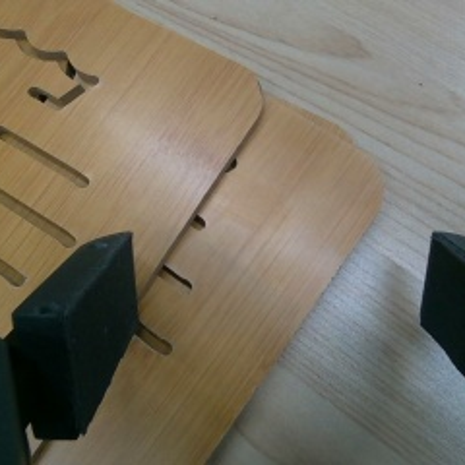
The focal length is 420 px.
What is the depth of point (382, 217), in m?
0.118
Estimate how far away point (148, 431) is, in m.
0.097
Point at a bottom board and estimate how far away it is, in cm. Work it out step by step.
Location: (289, 208)
Edges: (161, 278), (278, 354)
Apparent span = sqrt((278 - 161)**2 + (354 - 278)**2) = 140 px
Real span ~ 3.5 cm
Distance from the camera = focal length * real span / apparent span = 420 * 3.5 / 140 = 10.5 cm
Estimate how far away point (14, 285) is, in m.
0.109
